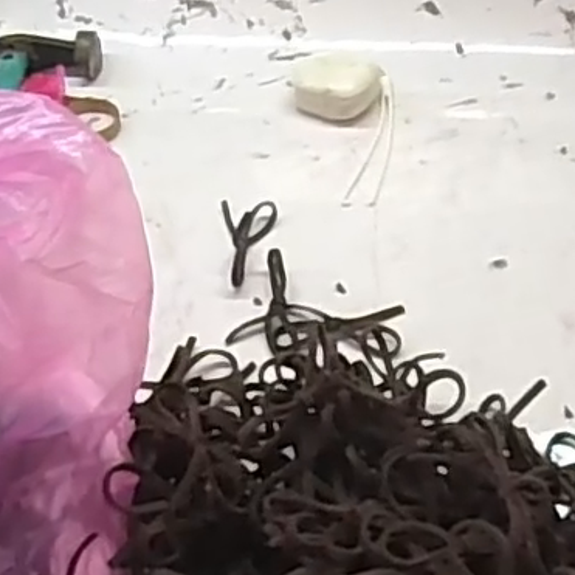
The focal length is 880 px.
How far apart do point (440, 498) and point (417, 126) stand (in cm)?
32.5

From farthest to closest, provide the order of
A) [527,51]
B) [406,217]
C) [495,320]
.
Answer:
[527,51] > [406,217] > [495,320]

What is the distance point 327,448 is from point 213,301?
0.148 metres

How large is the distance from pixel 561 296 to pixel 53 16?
44.8 centimetres

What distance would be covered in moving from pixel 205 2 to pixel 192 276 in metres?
0.266

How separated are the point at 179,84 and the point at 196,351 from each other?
254 mm

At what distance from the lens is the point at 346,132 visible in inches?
24.73

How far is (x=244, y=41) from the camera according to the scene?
682mm

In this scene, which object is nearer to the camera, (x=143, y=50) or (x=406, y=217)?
(x=406, y=217)

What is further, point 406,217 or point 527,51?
point 527,51

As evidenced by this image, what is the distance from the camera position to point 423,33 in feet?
2.236

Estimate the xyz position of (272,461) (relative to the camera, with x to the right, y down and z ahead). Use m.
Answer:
(-0.007, 0.080, 0.432)

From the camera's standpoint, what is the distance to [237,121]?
636 millimetres

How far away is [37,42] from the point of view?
656mm

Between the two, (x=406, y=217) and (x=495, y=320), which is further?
(x=406, y=217)

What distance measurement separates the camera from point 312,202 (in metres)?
0.578

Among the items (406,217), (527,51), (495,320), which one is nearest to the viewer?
(495,320)

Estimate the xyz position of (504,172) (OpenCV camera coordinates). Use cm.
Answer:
(15.0, -8.0, 59.8)

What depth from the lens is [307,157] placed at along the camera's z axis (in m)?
0.609

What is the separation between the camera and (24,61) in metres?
0.651

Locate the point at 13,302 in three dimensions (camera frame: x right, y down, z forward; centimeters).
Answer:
(-10.6, 0.5, 35.2)

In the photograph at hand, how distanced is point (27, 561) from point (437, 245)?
30.0 centimetres

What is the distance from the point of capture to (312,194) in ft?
1.912
